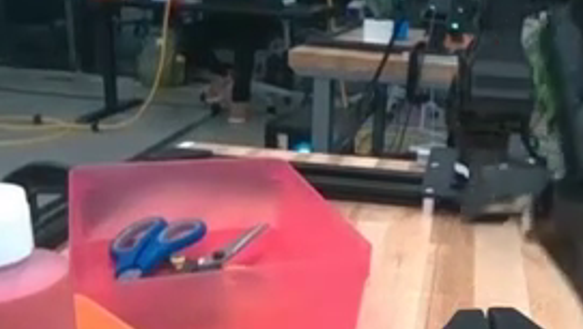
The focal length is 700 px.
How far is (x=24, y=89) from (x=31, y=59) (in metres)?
0.201

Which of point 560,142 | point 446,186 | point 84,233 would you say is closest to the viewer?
point 560,142

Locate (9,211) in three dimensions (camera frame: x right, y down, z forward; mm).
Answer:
(-94, 17, 261)

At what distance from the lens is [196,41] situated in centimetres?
418.5

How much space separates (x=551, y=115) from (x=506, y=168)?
58mm

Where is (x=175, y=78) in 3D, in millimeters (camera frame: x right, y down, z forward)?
(-649, -493, 4333)

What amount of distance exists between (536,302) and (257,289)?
23.5 centimetres

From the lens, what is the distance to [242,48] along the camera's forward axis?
4.049 m

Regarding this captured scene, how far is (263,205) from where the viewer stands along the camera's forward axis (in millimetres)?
682

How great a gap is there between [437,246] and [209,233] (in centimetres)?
21.2

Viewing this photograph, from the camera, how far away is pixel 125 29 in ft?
14.614

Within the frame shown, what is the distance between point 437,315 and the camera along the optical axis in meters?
0.516

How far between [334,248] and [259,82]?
11.735 ft

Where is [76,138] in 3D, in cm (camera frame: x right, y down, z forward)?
(-108.8, -12.3, 393.0)

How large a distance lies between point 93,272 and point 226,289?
19.2 cm

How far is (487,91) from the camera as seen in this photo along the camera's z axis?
69.4cm

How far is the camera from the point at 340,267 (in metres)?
0.457

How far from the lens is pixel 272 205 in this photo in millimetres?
677

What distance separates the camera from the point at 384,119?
6.975ft

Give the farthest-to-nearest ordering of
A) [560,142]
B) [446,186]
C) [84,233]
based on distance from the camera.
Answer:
[446,186] > [84,233] > [560,142]

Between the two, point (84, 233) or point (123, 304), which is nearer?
point (123, 304)

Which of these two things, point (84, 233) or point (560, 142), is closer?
point (560, 142)
